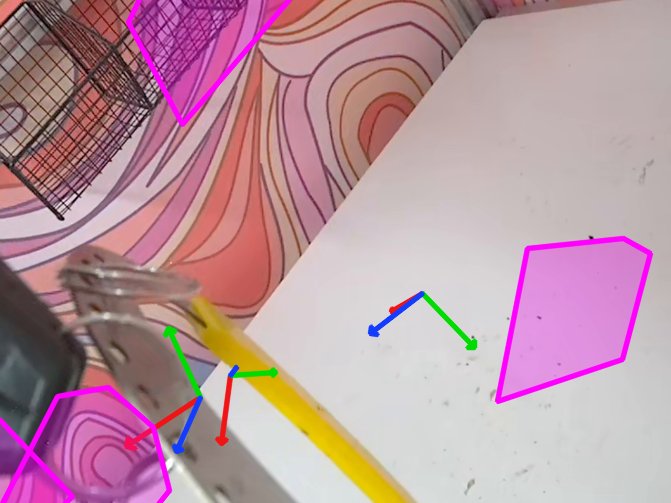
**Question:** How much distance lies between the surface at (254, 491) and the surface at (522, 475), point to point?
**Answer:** 38.4 centimeters

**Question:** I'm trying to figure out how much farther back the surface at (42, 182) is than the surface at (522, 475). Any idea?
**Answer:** 16.1 centimeters

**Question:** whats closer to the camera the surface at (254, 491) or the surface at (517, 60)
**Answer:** The surface at (254, 491)

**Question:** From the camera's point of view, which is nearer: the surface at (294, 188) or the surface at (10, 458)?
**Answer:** The surface at (10, 458)

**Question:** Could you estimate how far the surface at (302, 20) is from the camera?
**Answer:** 74.0 centimeters

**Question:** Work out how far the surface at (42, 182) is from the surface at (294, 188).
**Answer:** 30.2 centimeters

